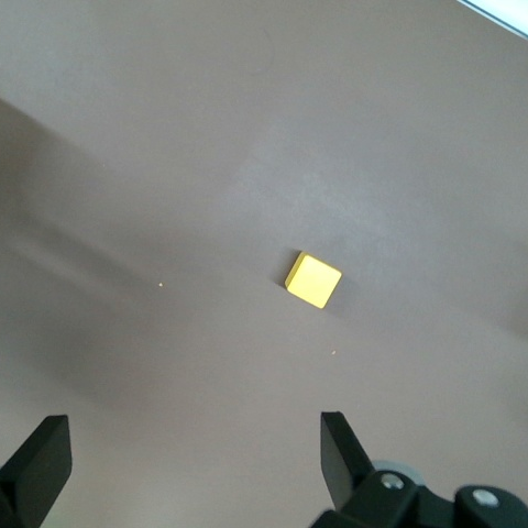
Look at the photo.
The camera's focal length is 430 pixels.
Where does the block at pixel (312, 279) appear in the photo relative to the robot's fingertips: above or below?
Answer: above
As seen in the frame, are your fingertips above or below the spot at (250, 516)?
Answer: above
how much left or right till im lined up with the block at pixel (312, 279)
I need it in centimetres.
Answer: 12.0 centimetres right
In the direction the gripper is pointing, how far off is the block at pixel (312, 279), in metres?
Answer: 0.346 metres
